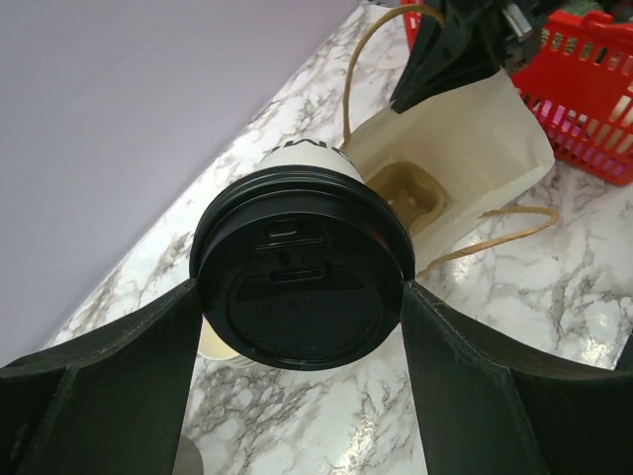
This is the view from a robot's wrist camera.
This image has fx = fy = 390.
the point at <233, 236> distance from viewpoint ... 0.13 m.
camera depth of the black lid located at <302, 292> ... 0.14 m.
distant one of the point at <149, 345>, the point at <251, 414> ... The point at <251, 414>.
Euclidean the black lid located at <302, 292>–the point at <89, 92> ... 0.55 m.
nearer the camera, the point at <328, 114> or the point at <291, 426> ... The point at <291, 426>.
lens-to-point at <5, 282> distance ... 0.56 m.
